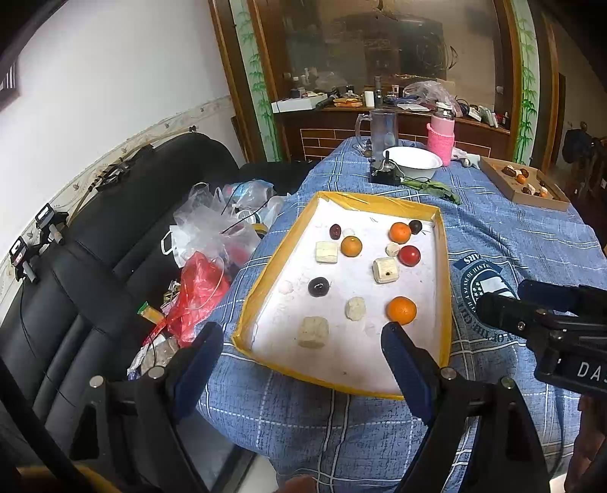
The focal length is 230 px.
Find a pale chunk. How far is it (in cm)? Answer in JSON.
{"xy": [312, 332], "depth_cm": 24.7}
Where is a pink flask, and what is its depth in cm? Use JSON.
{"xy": [441, 135], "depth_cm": 47.2}
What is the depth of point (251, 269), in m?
0.352
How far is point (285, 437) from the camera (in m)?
0.177
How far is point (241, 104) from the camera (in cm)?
110.0
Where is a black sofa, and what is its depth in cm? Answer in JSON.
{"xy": [114, 242], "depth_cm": 63.9}
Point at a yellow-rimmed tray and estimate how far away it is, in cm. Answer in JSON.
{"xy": [443, 264], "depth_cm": 28.1}
